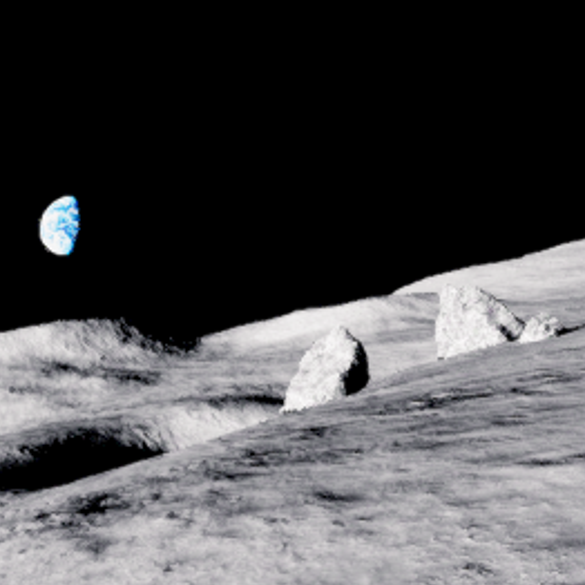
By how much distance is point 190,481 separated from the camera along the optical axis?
1683 cm

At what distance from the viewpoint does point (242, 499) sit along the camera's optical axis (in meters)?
13.3

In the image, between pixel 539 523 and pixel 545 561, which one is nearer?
pixel 545 561

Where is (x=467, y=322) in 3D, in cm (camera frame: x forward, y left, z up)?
(5809, -1305, -215)

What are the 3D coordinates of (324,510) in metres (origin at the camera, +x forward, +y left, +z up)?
(11.34, -0.38, -3.24)

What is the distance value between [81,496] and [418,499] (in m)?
12.3

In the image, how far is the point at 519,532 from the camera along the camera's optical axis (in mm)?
8699

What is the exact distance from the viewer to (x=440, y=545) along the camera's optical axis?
8.80m

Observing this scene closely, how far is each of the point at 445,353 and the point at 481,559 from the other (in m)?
52.0

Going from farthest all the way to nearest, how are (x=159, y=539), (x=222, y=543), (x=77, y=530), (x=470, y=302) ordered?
1. (x=470, y=302)
2. (x=77, y=530)
3. (x=159, y=539)
4. (x=222, y=543)

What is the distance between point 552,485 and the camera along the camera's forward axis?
10122 mm

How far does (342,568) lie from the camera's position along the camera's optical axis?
28.8 ft

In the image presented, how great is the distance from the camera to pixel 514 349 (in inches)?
1433

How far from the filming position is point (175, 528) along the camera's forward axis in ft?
40.3

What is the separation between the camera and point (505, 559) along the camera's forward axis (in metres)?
8.05

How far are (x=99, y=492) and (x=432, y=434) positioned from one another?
9.55m

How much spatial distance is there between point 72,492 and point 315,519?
44.1 ft

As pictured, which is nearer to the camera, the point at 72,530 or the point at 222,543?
the point at 222,543

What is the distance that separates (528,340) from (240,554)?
105 feet

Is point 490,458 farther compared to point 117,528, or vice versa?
point 117,528

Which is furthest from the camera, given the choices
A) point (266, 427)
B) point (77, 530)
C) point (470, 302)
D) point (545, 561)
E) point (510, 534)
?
point (470, 302)

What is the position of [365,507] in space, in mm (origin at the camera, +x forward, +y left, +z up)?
(10996, -949, -3088)

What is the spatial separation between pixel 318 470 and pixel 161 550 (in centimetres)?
415
